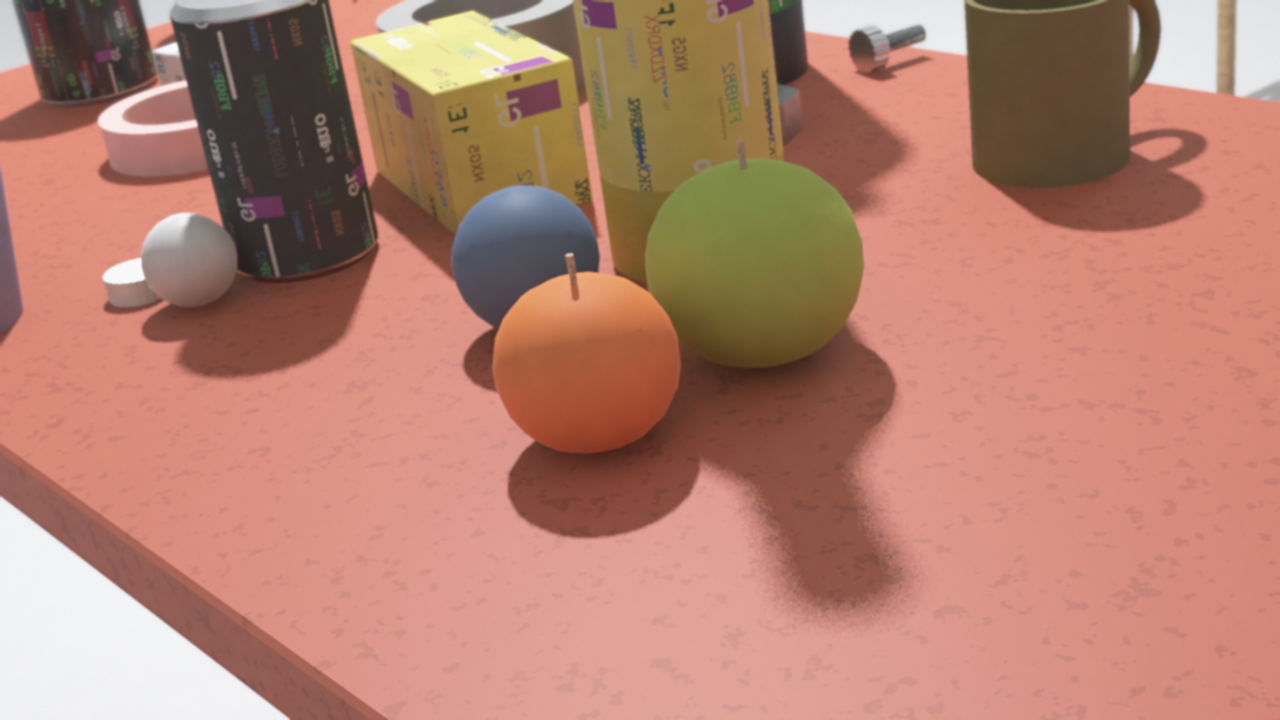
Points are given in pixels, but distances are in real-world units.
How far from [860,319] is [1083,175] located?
0.503ft

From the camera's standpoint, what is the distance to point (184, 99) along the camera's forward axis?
38.69 inches

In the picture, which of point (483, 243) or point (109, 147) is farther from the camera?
point (109, 147)

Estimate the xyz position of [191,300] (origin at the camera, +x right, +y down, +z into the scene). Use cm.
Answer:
(-18.9, -2.5, 72.4)

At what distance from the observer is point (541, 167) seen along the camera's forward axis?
2.538 feet

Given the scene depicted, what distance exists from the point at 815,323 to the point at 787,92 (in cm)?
27.6

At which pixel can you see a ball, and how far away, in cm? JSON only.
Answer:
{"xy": [518, 248], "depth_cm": 63.1}

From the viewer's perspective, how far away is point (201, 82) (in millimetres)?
713

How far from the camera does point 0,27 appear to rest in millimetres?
4367

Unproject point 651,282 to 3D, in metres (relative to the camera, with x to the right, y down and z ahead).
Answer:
(0.004, -0.027, 0.599)

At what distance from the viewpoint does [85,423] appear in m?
0.65

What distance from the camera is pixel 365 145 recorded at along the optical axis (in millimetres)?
915

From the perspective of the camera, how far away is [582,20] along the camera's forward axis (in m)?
0.67

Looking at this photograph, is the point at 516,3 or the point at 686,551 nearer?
the point at 686,551

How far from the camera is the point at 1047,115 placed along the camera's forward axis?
0.72 metres

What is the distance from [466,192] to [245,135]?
3.96 inches

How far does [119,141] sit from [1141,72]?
0.52m

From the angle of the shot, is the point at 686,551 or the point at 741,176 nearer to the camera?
the point at 686,551

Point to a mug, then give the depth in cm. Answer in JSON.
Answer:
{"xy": [1054, 87], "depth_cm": 71.3}
